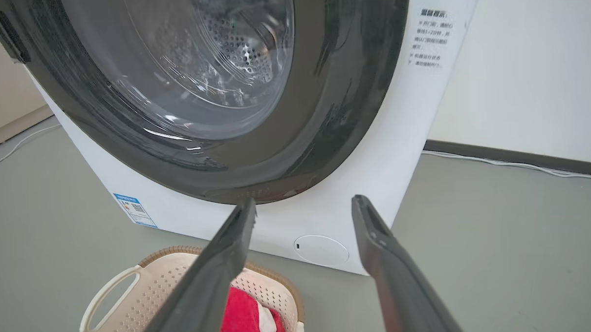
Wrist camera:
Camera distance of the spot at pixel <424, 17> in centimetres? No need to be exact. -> about 19 cm
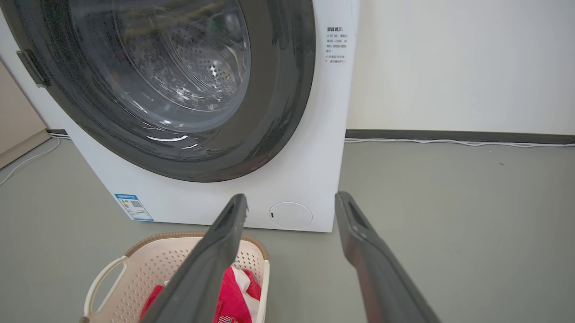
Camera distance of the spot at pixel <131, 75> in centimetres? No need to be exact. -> about 39 cm
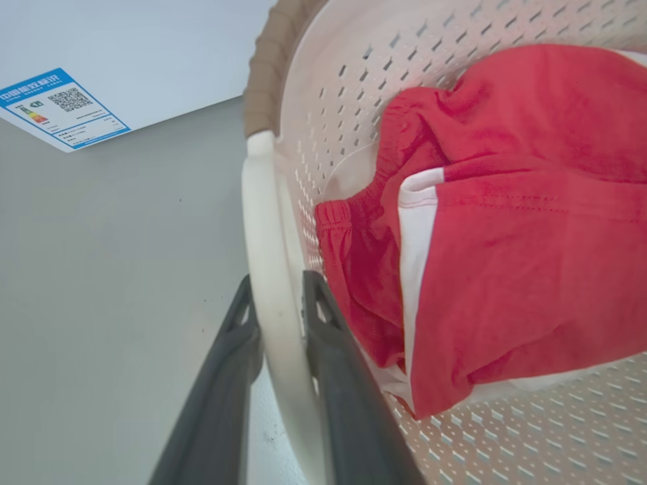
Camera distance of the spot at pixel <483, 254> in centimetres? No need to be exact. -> about 16 cm
